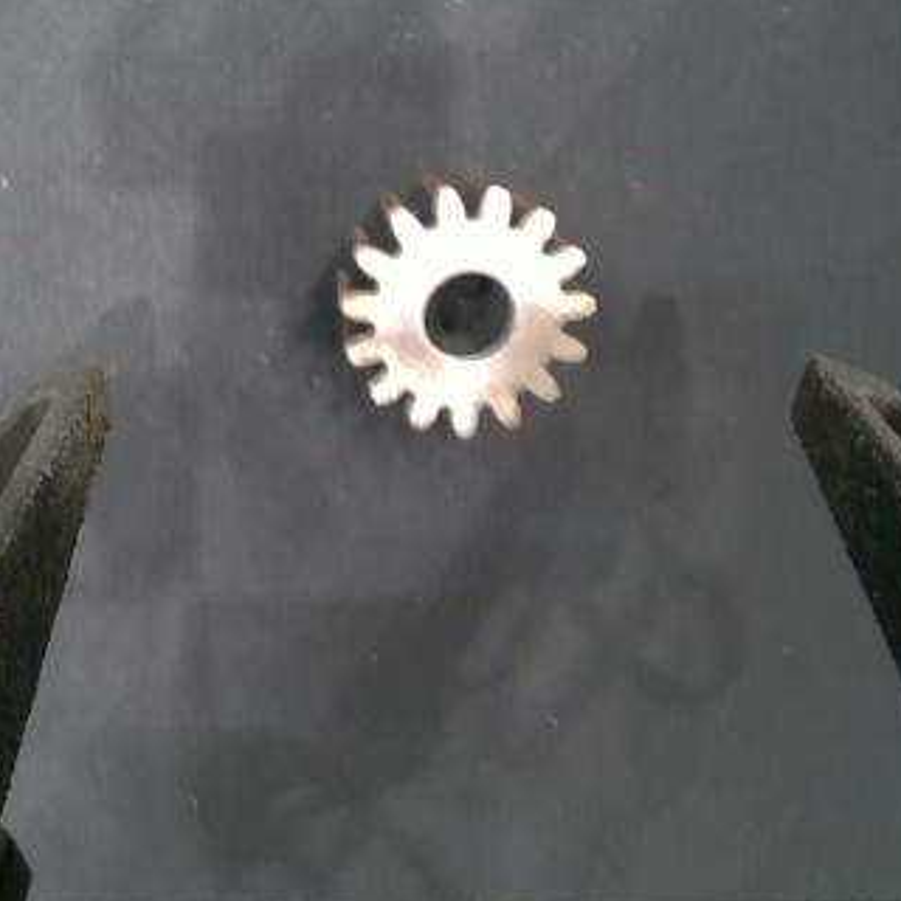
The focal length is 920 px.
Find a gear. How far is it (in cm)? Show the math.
Position in the image: (477, 257)
Endpoints: (446, 408), (490, 187)
Apparent size = √((490 - 446)² + (408 - 187)²) = 225 px
Real size ≈ 3.7 cm
Depth = focal length · real size / apparent size = 920 · 3.7 / 225 = 15.1 cm
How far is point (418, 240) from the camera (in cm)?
14.8
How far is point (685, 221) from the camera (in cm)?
17.4
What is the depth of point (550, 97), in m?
0.165
